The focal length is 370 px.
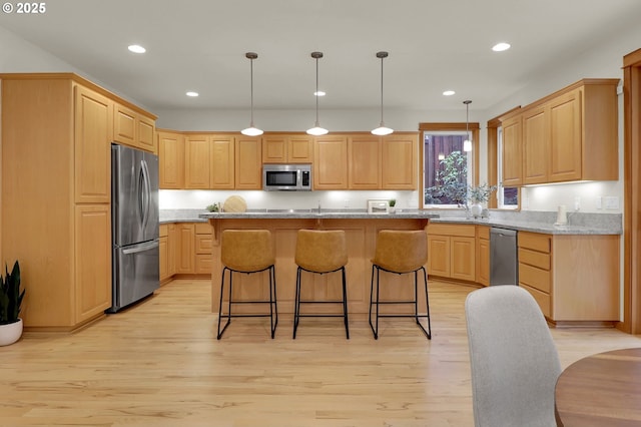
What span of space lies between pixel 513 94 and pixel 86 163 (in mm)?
5420

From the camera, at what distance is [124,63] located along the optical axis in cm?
427

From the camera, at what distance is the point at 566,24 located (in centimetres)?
329

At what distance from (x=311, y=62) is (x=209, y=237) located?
308 centimetres

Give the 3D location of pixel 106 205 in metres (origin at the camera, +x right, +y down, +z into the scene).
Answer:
(-2.17, -0.08, 3.78)

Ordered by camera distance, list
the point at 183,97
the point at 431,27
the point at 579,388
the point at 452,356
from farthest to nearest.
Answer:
1. the point at 183,97
2. the point at 431,27
3. the point at 452,356
4. the point at 579,388

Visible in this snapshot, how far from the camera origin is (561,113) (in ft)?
12.2

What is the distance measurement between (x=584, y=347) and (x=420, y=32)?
9.95 feet

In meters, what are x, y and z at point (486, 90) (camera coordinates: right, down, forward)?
(2.32, -1.72, 5.23)

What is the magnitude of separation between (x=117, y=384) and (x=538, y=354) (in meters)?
2.45

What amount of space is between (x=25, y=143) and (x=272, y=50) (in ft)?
7.94

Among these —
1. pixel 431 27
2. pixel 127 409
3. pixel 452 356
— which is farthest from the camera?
pixel 431 27

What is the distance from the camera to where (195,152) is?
6.04m

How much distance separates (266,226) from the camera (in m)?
3.65

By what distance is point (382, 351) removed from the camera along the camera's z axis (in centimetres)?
295

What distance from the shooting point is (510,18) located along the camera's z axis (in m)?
3.21

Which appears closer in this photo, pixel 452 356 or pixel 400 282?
pixel 452 356

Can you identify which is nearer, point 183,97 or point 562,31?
point 562,31

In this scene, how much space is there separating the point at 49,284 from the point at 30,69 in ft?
6.99

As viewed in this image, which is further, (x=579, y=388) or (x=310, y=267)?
(x=310, y=267)

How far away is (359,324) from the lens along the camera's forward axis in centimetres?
359

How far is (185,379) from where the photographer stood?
2492mm

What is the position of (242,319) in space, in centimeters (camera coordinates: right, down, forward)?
(-77, 104, 369)
